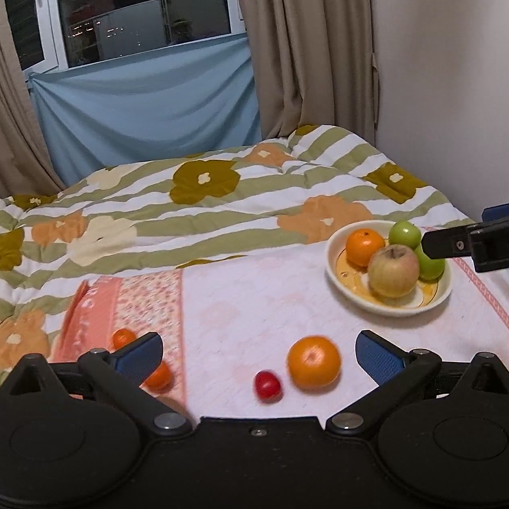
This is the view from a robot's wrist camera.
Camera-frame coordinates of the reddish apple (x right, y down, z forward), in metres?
0.166, 0.006, 0.349

